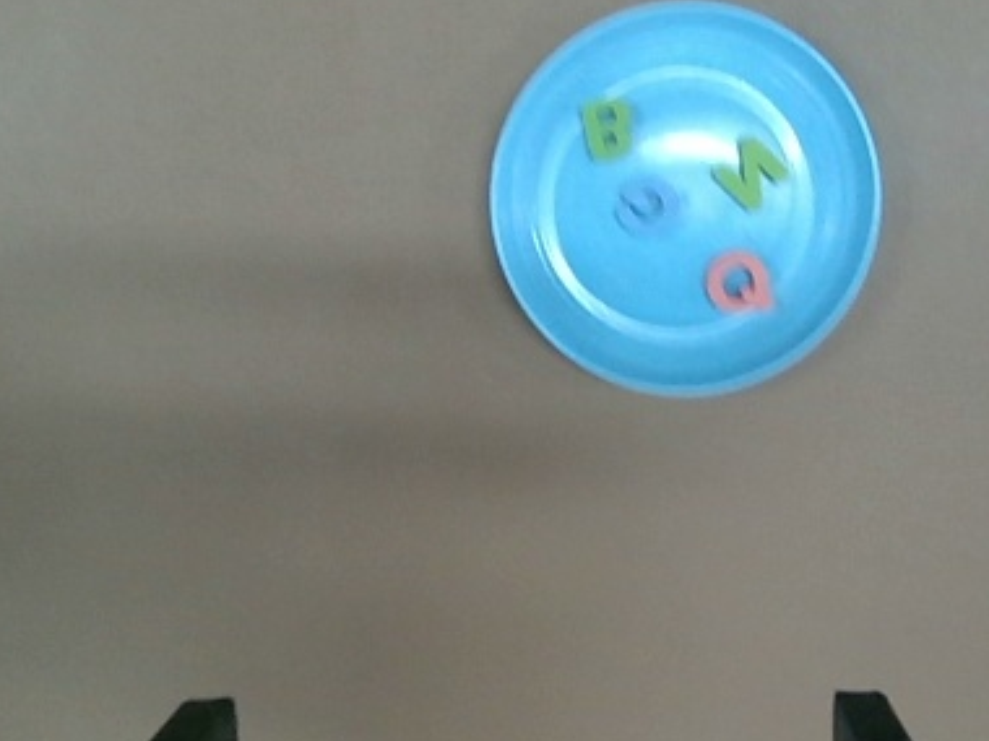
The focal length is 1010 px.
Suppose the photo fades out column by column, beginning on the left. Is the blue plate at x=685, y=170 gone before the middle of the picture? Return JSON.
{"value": "no"}
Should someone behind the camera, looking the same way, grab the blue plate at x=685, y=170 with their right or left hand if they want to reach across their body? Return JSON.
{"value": "left"}
